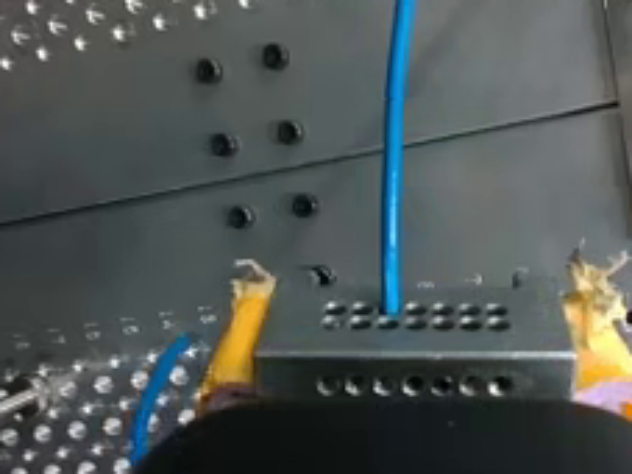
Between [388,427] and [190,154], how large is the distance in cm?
30.1

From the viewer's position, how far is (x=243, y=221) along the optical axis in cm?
36.8

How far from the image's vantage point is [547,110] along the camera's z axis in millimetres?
331

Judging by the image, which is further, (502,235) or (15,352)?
(15,352)

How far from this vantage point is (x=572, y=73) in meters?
0.325

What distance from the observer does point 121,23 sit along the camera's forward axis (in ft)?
1.281

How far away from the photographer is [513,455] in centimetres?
7.8

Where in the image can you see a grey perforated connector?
(416, 338)

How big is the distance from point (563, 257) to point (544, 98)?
2.54 inches

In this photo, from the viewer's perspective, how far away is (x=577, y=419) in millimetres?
83

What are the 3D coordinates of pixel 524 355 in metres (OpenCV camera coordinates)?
(0.026, 0.015, 0.101)

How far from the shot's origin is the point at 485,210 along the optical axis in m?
0.345

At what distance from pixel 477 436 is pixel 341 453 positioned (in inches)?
0.54

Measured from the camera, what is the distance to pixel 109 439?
0.406 m

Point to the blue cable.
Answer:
(393, 129)

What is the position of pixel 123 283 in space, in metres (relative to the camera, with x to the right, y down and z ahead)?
(-0.086, 0.021, 0.394)

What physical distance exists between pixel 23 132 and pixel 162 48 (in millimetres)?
81

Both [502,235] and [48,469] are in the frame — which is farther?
[48,469]
